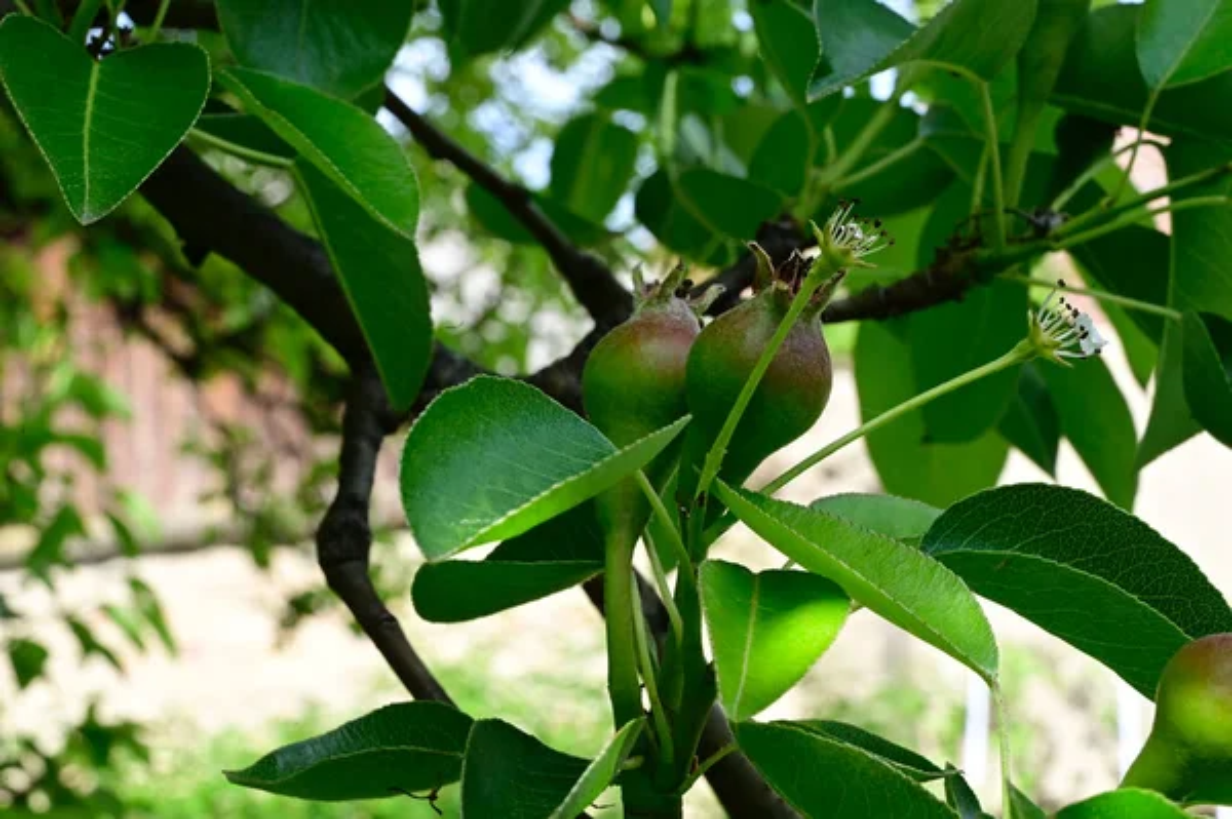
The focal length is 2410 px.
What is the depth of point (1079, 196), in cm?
54.2
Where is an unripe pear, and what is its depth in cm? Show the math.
Pixel: (777, 386)
Opposite edges: (688, 499), (807, 261)
Span in pixels = sqrt((807 - 688)**2 + (499 - 261)**2) = 266 px
True span ~ 3.9 cm
Depth = focal length * true span / span in pixels = 2410 * 3.9 / 266 = 35.3 cm
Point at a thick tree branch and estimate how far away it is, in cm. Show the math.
Pixel: (358, 532)
Opposite edges: (354, 376), (415, 696)
Span in pixels = sqrt((415 - 354)**2 + (696 - 376)**2) = 326 px
True span ~ 6.6 cm
Depth = focal length * true span / span in pixels = 2410 * 6.6 / 326 = 48.8 cm
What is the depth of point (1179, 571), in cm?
35.7
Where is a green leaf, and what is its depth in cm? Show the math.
Pixel: (506, 464)
Opposite edges: (403, 485), (686, 423)
Span in pixels = sqrt((686 - 403)**2 + (485 - 423)**2) = 290 px
True span ~ 3.9 cm
Depth = focal length * true span / span in pixels = 2410 * 3.9 / 290 = 32.4 cm
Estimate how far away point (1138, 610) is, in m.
0.355
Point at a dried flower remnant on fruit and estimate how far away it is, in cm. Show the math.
Pixel: (1062, 331)
Opposite edges: (1035, 310), (1097, 354)
Span in pixels = sqrt((1097 - 1035)**2 + (354 - 310)**2) = 76 px
True span ~ 1.2 cm
Depth = focal length * true span / span in pixels = 2410 * 1.2 / 76 = 38.1 cm
